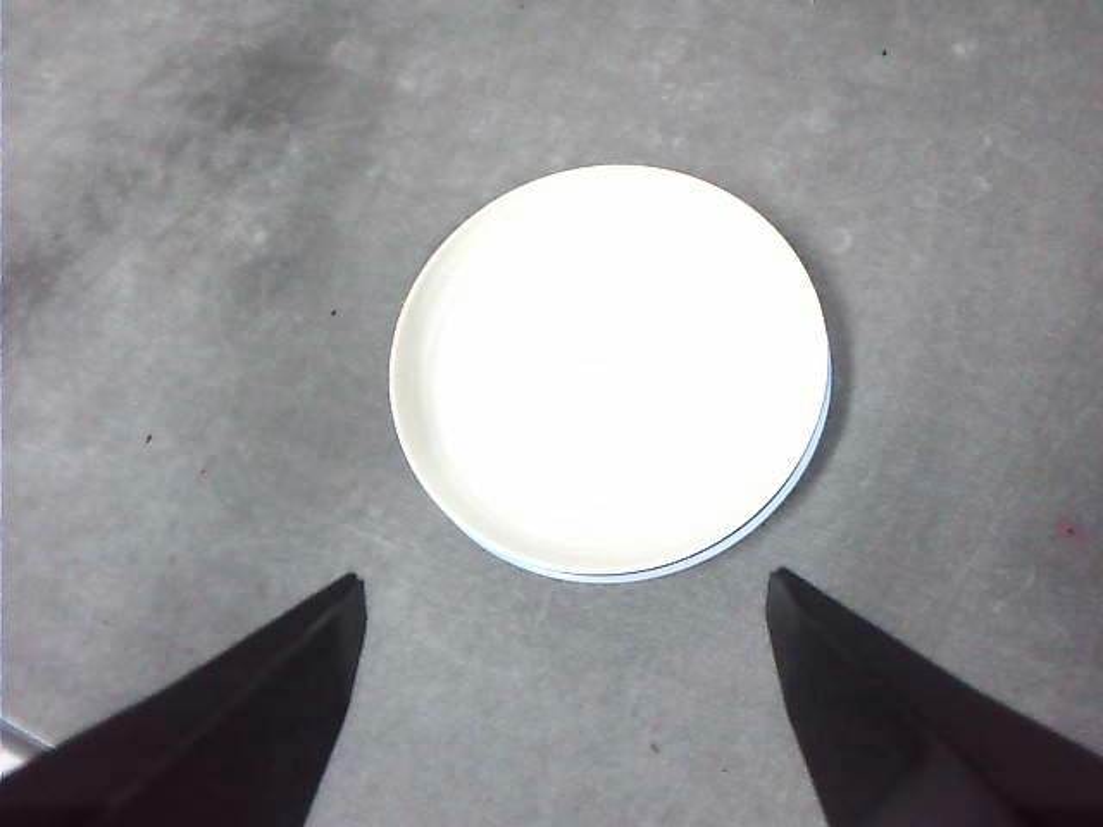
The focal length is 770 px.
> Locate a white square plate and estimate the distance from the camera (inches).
I can't see the white square plate here.
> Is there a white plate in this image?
yes
